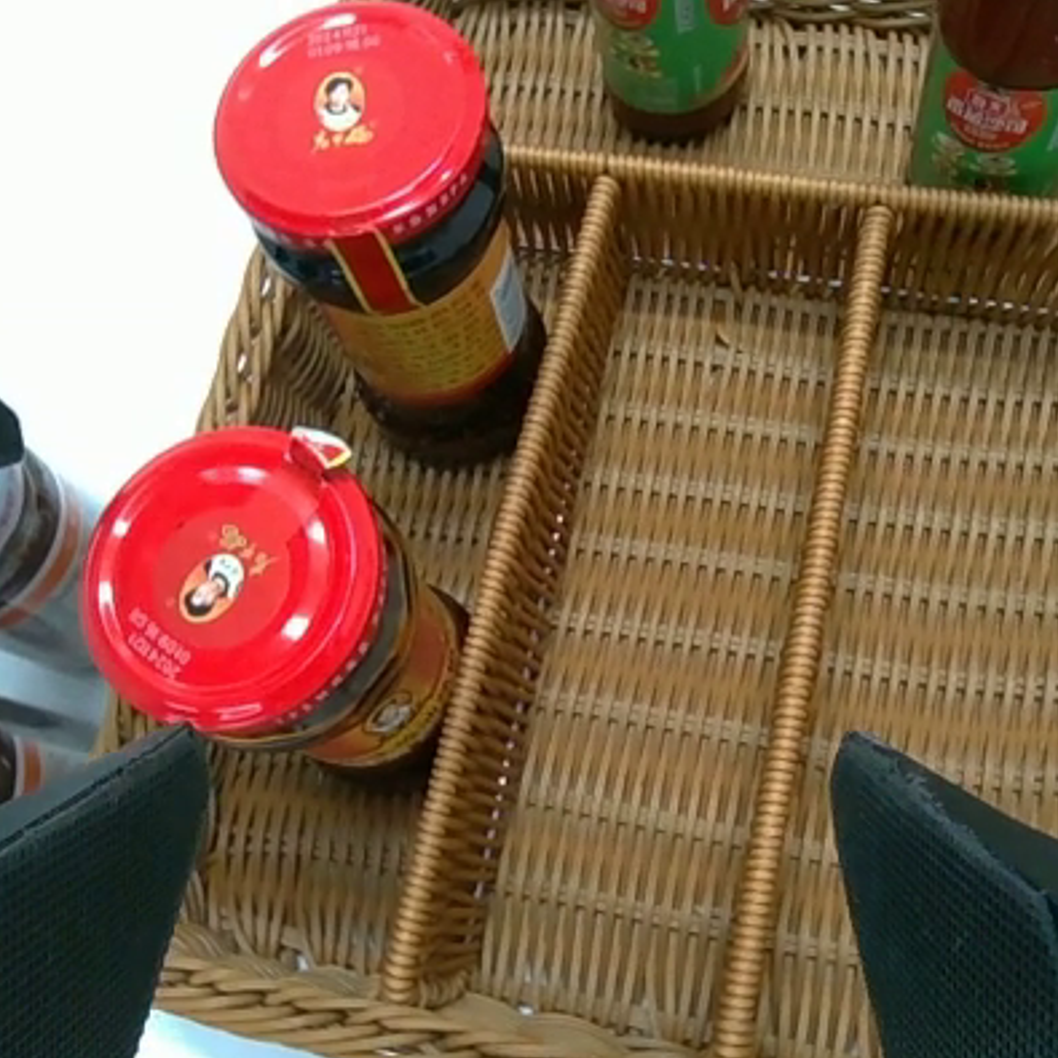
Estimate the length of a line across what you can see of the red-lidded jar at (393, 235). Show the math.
Real span ≈ 5.8 cm
Endpoints: (276, 266), (501, 207)
Apparent span = sqrt((501 - 276)^2 + (266 - 207)^2) = 233 px
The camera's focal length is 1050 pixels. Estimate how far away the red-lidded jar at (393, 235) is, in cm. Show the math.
Distance from the camera = focal length * real span / apparent span = 1050 * 5.8 / 233 = 26.1 cm
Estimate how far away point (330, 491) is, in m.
0.216
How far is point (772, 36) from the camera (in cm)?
39.0
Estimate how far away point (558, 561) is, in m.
0.346
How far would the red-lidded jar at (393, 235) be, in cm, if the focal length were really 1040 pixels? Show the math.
Distance from the camera = focal length * real span / apparent span = 1040 * 5.8 / 233 = 25.9 cm
